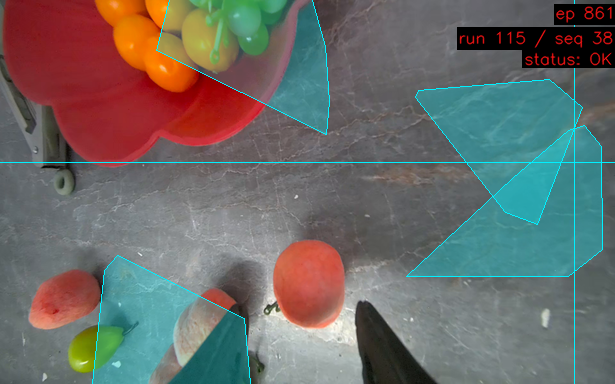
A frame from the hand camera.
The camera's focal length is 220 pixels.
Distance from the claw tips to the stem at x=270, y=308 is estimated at 0.067 m.
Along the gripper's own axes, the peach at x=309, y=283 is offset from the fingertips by 0.005 m to the right, 0.002 m up and 0.013 m forward.
